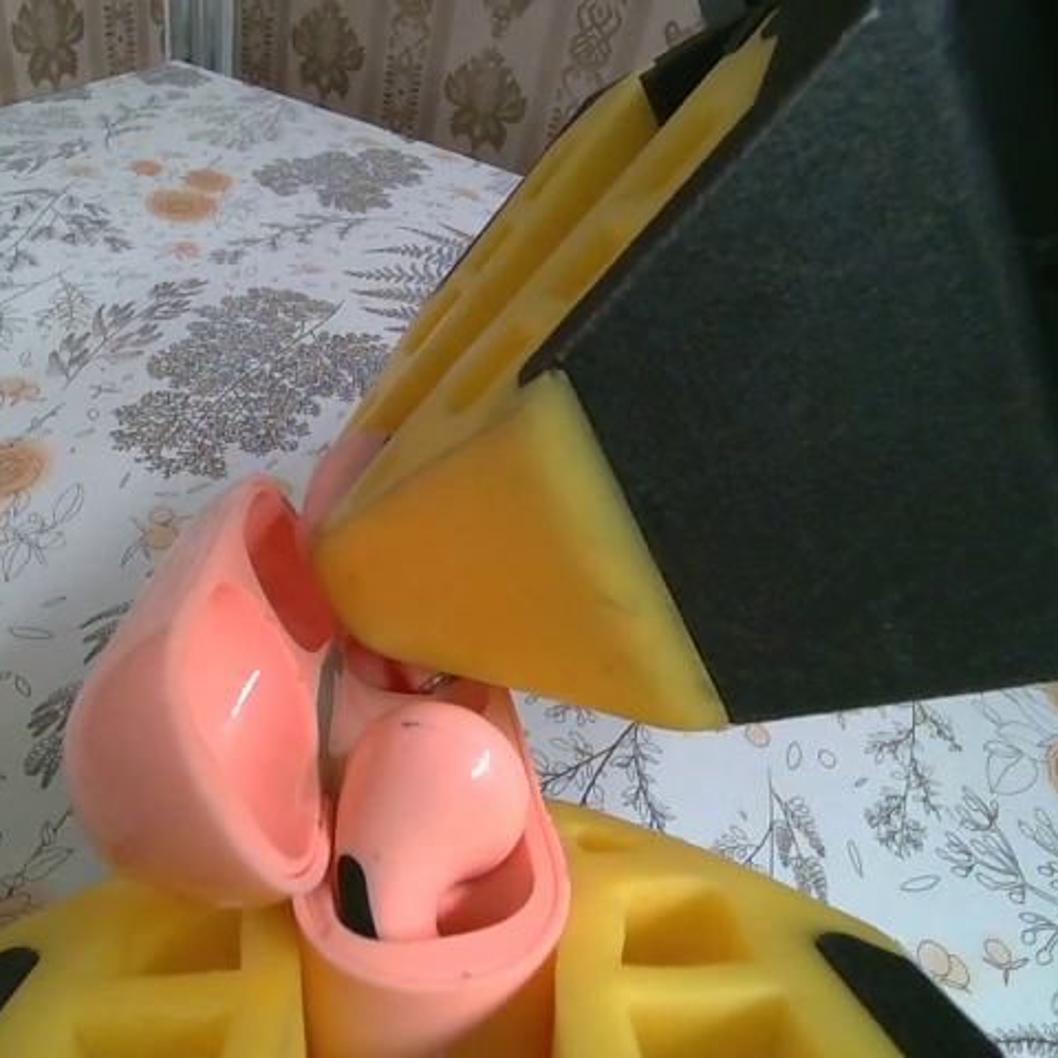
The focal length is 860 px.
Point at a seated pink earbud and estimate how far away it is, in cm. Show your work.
Location: (433, 799)
Edge pixels: (339, 802), (514, 846)
Size in pixels = √((514 − 339)² + (846 − 802)²) = 180 px
Actual size ≈ 1.4 cm
Depth = focal length × actual size ÷ size in pixels = 860 × 1.4 ÷ 180 = 6.7 cm
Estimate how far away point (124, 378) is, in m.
0.362
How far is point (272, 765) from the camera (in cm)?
6.5
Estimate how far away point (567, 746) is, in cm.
26.1
